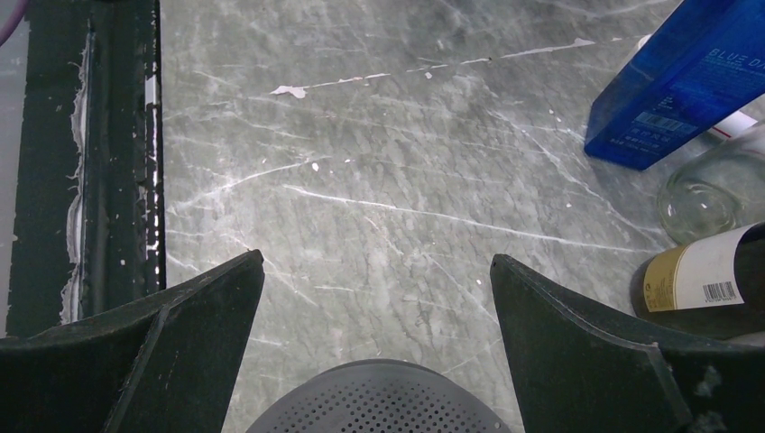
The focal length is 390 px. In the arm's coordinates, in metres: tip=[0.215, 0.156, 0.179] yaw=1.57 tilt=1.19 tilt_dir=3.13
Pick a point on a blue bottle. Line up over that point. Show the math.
Blue bottle: at (692, 77)
Spot straight below the gripper: (379, 305)
Offset right in the picture ≈ 0.197 m
Offset up in the picture ≈ 0.129 m
Picture right, in the arm's axes = (cos(yaw), sin(yaw)) = (cos(1.57), sin(1.57)) = (0.001, 1.000)
Picture up, in the arm's axes = (-sin(yaw), cos(yaw)) = (-1.000, 0.001)
Move = offset right · picture right + offset up · picture up = 0.197 · (0.001, 1.000) + 0.129 · (-1.000, 0.001) = (-0.129, 0.197) m
New position = tip + move = (0.215, 0.156) + (-0.129, 0.197) = (0.086, 0.353) m
Distance to move = √((-0.129)² + 0.197²) = 0.235 m
Lined up before moving (within 0.02 m)? 0.235 ≥ 0.02, so no
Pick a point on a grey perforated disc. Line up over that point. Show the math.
Grey perforated disc: at (381, 396)
Spot straight below the gripper: (379, 305)
Offset right in the picture ≈ 0.002 m
Offset up in the picture ≈ -0.060 m
Picture right, in the arm's axes = (cos(yaw), sin(yaw)) = (cos(1.57), sin(1.57)) = (0.001, 1.000)
Picture up, in the arm's axes = (-sin(yaw), cos(yaw)) = (-1.000, 0.001)
Move = offset right · picture right + offset up · picture up = 0.002 · (0.001, 1.000) + (-0.060) · (-1.000, 0.001) = (0.060, 0.002) m
New position = tip + move = (0.215, 0.156) + (0.060, 0.002) = (0.275, 0.158) m
Distance to move = √(0.060² + 0.002²) = 0.060 m
Lined up before moving (within 0.02 m)? 0.060 ≥ 0.02, so no
